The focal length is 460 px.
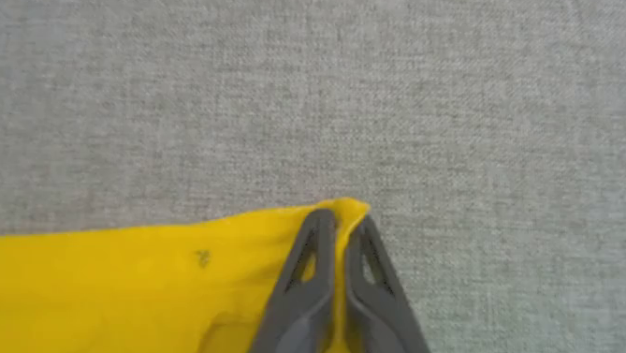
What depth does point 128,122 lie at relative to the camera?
0.109 metres

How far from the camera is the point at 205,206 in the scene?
10.4cm

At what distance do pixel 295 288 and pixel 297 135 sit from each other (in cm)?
4.1

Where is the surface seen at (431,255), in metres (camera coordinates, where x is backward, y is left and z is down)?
(-0.102, -0.026, 0.017)

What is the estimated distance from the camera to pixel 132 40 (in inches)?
4.50

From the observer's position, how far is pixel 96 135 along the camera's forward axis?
0.108m

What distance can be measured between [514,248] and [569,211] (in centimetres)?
1.6

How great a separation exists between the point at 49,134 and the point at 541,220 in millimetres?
115

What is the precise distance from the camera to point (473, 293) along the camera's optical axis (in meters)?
0.100

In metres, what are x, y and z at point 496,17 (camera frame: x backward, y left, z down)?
(-0.116, -0.046, -0.040)

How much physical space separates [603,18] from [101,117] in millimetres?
127

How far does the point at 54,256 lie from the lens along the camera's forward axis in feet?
0.323

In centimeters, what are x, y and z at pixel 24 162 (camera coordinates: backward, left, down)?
(-10.7, 6.7, -0.3)

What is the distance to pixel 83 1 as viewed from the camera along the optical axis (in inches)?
4.62

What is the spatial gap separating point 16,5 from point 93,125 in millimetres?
41

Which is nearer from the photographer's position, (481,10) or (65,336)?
(65,336)

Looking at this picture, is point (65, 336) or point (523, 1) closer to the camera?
point (65, 336)

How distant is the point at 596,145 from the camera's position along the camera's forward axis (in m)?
0.108

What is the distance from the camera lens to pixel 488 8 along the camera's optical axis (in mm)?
116

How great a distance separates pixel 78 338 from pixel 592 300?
11.0 centimetres
